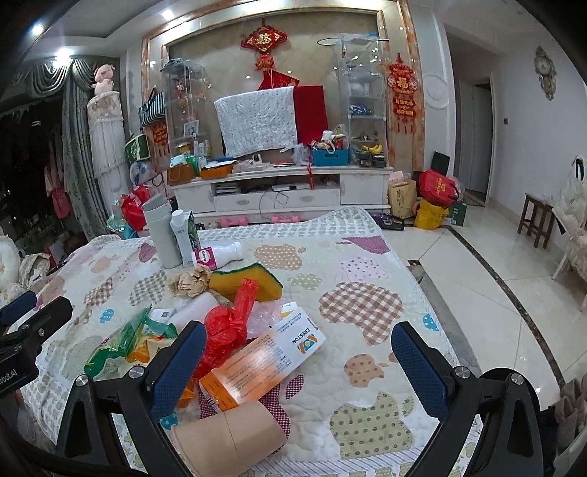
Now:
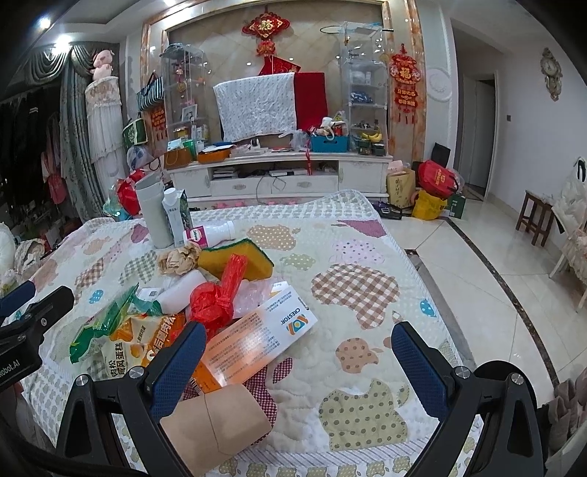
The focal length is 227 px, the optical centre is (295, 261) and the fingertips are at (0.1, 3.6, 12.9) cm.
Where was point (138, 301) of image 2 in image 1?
[152, 322]
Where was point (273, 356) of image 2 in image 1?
[286, 374]
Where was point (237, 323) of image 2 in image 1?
[251, 345]
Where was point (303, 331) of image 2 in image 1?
[313, 350]
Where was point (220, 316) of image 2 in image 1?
[235, 339]
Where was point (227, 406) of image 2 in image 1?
[244, 421]
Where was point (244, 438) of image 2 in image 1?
[261, 450]
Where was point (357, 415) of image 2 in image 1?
[365, 425]
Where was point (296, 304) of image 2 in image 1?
[306, 324]
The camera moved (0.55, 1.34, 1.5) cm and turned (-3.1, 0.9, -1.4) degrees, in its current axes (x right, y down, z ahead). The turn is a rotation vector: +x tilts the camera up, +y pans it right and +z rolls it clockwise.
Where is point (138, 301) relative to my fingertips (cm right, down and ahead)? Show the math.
Same point in image 1: (152, 322)
Lens distortion: too large to triangulate
Estimated depth: about 25.2 cm
Right of the camera: about -21.3 cm
Down from the camera: about 5.5 cm
Offset = (right, down, depth) - fingertips = (-21.3, 5.5, 25.2) - (0.1, 3.6, 12.9) = (-21.4, 1.9, 12.3) cm
Would the fingertips close on that exact spot? no
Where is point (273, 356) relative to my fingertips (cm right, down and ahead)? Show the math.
Same point in image 1: (286, 374)
Lens distortion: small
Corrected for the turn = (286, 374) rotated by (3.1, -0.9, 1.4) degrees = (280, 359)
Disparity in x = 280 - 273 = 7 px, too small to triangulate
Estimated depth: about 22.6 cm
Right of the camera: about -2.3 cm
Down from the camera: about 10.2 cm
Offset = (right, down, depth) - fingertips = (-2.3, 10.2, 22.6) - (0.1, 3.6, 12.9) = (-2.4, 6.6, 9.7) cm
Would the fingertips close on that exact spot? no
